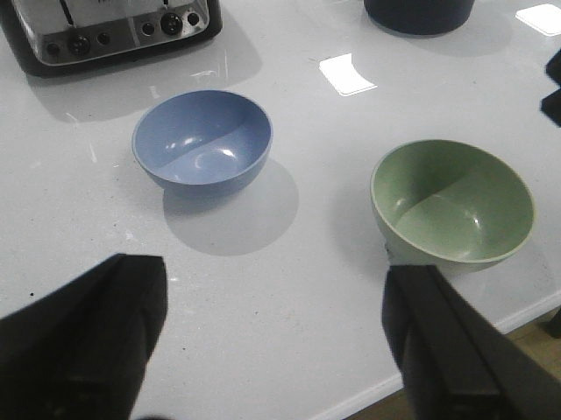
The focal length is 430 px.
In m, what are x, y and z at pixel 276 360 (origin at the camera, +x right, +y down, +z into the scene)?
(-0.004, 0.131, 0.332)

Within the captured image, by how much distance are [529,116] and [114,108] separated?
0.495m

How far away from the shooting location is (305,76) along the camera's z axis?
1.850 feet

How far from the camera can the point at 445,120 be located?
507mm

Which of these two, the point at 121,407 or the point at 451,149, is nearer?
the point at 121,407

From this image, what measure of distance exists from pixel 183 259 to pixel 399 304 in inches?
12.43

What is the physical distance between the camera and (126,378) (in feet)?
0.266

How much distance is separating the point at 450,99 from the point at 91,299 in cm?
52.5

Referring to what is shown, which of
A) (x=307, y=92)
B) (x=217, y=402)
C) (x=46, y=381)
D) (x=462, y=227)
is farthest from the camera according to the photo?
(x=307, y=92)

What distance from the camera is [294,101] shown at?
533 mm

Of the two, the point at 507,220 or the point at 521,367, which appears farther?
the point at 507,220

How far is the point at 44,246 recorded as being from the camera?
0.400 meters

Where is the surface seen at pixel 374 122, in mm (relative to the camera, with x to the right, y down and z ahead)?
(110, -80, 506)

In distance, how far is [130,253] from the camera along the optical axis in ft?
1.326

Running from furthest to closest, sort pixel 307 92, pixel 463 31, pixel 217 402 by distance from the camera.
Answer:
pixel 463 31 > pixel 307 92 > pixel 217 402

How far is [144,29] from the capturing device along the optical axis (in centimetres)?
55.0

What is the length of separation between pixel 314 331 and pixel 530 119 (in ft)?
1.205

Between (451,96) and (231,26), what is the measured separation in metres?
0.331

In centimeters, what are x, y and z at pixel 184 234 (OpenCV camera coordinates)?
(-9.1, 4.2, 40.7)

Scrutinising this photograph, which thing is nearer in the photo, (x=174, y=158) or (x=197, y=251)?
(x=197, y=251)

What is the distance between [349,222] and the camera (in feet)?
1.356

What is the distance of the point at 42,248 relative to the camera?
39.9 centimetres

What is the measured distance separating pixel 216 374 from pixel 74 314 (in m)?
0.270
